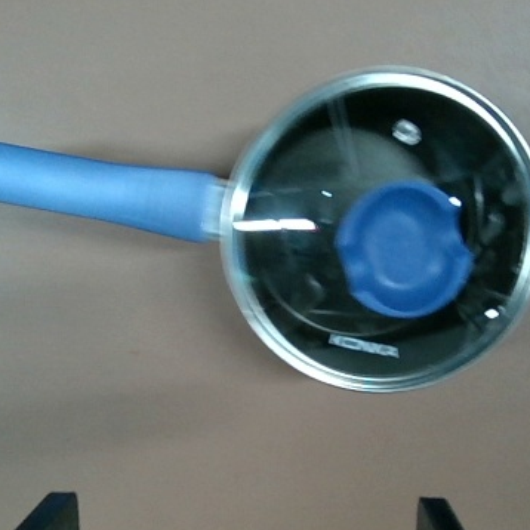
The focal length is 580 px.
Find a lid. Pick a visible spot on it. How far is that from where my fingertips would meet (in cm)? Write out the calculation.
Where the fingertips would meet: at (248, 529), depth ~ 16.4 cm
Lid: at (384, 221), depth ~ 26.3 cm
Ahead = object depth - fingertip depth = 26.3 - 16.4 = 9.9 cm
Right of the fingertips ~ 5.6 cm
Down from the fingertips ~ -10.4 cm
Straight-line distance = sqrt(ahead**2 + right**2 + down**2) = sqrt(9.9**2 + 5.6**2 + (-10.4)**2) = 15.4 cm
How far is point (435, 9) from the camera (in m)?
0.361
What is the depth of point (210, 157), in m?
0.379
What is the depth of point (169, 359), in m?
0.408
